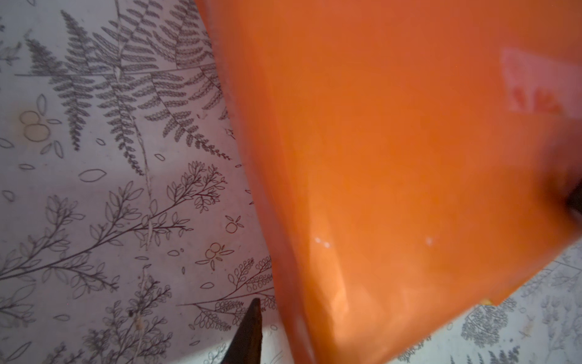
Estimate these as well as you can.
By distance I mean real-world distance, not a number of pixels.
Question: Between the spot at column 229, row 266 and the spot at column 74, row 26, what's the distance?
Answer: 13.4 centimetres

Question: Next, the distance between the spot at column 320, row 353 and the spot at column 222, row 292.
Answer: 6.6 centimetres

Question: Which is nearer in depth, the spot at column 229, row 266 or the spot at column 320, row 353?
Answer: the spot at column 320, row 353

